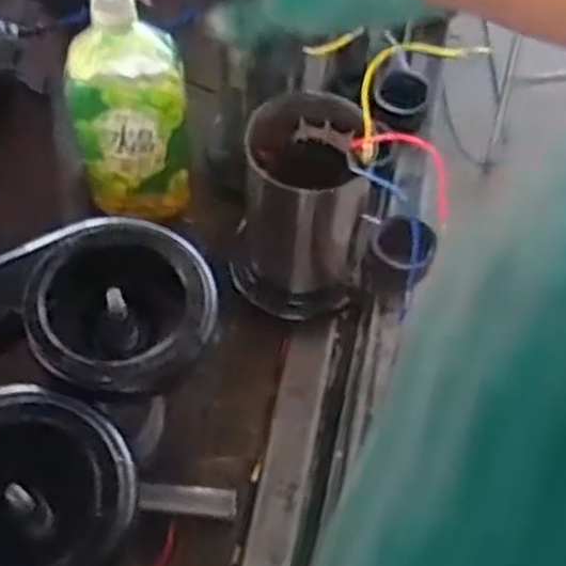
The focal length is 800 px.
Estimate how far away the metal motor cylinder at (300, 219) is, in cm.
63.2
